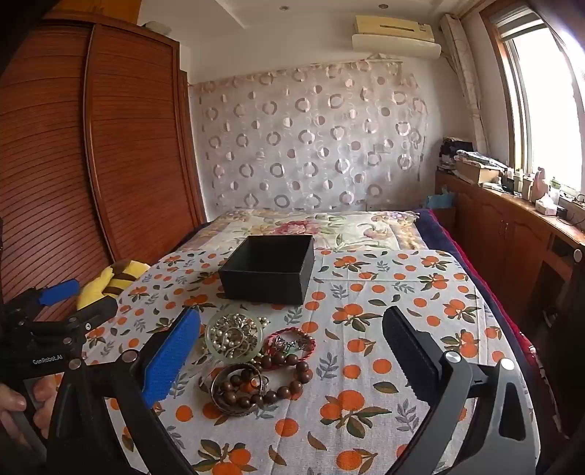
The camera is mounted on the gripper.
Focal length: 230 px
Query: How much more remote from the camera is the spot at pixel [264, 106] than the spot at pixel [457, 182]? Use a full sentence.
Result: From the viewpoint, the spot at pixel [264, 106] is farther than the spot at pixel [457, 182] by approximately 42 cm.
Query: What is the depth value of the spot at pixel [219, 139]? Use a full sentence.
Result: In this image, the depth of the spot at pixel [219, 139] is roughly 209 cm.
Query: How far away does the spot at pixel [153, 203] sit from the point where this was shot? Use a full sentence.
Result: The scene depth at the spot at pixel [153, 203] is 105 cm.
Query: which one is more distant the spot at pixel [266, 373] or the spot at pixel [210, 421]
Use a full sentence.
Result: Of the pair the spot at pixel [266, 373] and the spot at pixel [210, 421], the one farther out is the spot at pixel [266, 373].
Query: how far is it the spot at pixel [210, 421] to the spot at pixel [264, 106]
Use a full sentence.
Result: Measured in 3D, the distance from the spot at pixel [210, 421] to the spot at pixel [264, 106] is 231 cm.
